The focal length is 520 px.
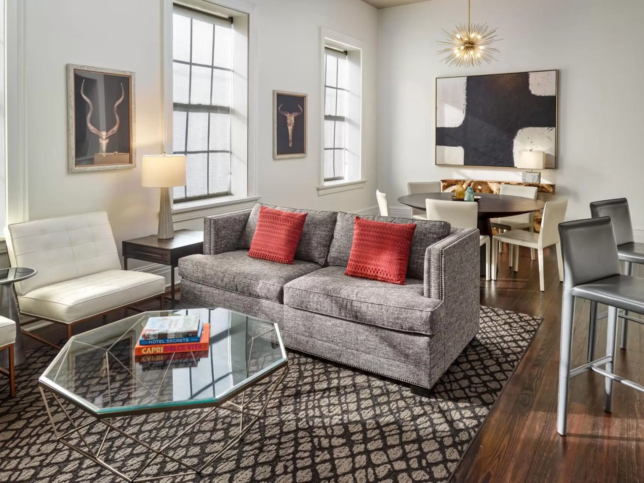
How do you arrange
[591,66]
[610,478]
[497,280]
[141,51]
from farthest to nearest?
[591,66], [497,280], [141,51], [610,478]

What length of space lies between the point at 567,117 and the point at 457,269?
4.41 metres

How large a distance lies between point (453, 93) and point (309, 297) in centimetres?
499

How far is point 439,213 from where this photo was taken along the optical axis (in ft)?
14.9

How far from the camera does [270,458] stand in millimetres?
2168

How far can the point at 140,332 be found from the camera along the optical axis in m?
2.49

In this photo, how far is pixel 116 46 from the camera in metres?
3.99

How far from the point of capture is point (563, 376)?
2.26 m

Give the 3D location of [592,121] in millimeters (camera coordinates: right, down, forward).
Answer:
(3246, -1435, 6249)

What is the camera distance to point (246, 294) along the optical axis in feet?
11.2

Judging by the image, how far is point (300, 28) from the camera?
19.5 ft

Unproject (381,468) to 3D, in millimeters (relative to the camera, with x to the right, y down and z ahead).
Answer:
(241, 921, 2111)

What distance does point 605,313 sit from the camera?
3.00m

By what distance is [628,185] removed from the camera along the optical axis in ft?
20.2

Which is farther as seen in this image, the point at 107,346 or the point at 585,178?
the point at 585,178

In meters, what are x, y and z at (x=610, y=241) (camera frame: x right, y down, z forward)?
(1.28, 0.00, 2.32)

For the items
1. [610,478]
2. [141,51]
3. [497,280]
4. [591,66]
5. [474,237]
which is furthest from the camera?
[591,66]

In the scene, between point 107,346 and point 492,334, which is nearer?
point 107,346

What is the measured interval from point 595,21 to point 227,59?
14.1 feet

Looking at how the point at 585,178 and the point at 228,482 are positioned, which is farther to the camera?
the point at 585,178

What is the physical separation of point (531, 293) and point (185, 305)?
2965 millimetres

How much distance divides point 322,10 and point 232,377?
5.43m

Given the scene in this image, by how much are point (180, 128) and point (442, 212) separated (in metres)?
2.51
